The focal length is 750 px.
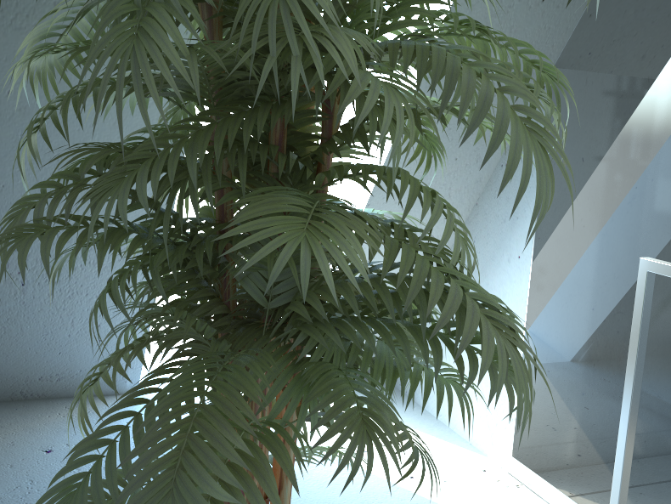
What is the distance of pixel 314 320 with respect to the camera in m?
1.06

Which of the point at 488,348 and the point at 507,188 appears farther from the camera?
the point at 507,188

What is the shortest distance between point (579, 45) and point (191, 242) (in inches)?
63.5

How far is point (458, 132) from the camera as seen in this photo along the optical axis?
2.48 m

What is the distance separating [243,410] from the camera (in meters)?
0.89

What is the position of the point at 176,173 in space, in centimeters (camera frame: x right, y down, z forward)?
(-22, -11, 105)

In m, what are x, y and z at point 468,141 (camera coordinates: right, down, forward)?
(0.45, -0.37, 2.53)

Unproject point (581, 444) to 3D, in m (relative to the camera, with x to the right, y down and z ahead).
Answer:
(0.73, 0.57, 2.27)

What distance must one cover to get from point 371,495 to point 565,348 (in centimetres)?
75

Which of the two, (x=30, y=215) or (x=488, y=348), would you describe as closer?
(x=488, y=348)

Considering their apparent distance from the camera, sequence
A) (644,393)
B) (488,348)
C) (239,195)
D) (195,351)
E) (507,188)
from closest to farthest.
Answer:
(488,348)
(239,195)
(195,351)
(644,393)
(507,188)

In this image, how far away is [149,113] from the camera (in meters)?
2.10

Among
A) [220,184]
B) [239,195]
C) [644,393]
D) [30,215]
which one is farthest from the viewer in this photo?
[30,215]

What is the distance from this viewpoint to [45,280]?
8.14 feet

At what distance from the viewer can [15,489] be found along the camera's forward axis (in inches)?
89.0

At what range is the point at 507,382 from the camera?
0.98 metres

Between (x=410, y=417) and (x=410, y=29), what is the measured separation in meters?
1.53

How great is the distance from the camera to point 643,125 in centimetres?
203

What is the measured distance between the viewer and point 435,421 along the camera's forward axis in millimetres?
3018

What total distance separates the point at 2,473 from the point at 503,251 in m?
1.78

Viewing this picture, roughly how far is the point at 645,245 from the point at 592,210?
229 millimetres

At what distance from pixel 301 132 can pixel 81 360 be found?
2007mm
